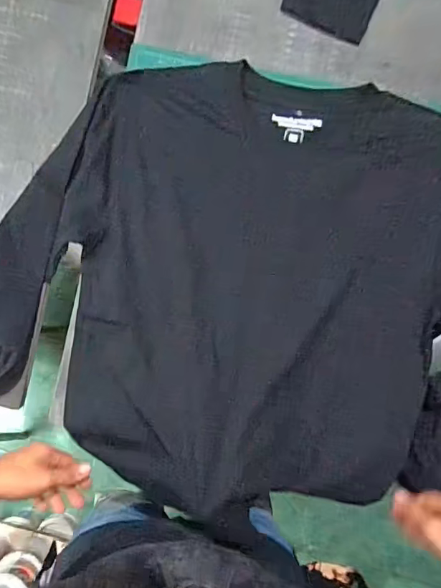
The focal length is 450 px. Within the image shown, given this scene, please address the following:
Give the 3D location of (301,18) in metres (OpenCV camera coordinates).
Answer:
(0.094, -0.339, 0.651)

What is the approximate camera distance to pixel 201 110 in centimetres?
62.2

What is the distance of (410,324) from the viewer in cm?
61.4

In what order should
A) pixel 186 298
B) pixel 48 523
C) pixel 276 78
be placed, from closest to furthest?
pixel 186 298
pixel 276 78
pixel 48 523

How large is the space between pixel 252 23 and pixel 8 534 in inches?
49.70

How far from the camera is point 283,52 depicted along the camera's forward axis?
64.3 cm

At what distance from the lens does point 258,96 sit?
63.1 centimetres

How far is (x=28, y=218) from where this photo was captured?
57.7 centimetres

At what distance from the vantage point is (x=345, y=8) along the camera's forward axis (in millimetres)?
657

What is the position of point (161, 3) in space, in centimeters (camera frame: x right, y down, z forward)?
(-8.4, -36.8, 64.5)

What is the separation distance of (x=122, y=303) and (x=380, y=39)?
0.471m

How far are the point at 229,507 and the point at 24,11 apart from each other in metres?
0.700

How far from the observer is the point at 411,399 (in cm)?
60.2

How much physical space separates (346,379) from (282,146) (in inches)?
12.35

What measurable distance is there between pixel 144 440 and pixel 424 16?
2.145ft

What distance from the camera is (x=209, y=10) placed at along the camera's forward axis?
650mm

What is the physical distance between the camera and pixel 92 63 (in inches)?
24.93

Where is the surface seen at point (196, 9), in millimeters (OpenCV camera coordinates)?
(-38, -359, 648)

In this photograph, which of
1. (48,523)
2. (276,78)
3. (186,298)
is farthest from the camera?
(48,523)

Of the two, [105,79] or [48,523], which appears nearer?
[105,79]

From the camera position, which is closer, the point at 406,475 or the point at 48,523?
the point at 406,475

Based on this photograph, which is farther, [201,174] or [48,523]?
[48,523]

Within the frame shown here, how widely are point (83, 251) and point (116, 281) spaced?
0.189 feet
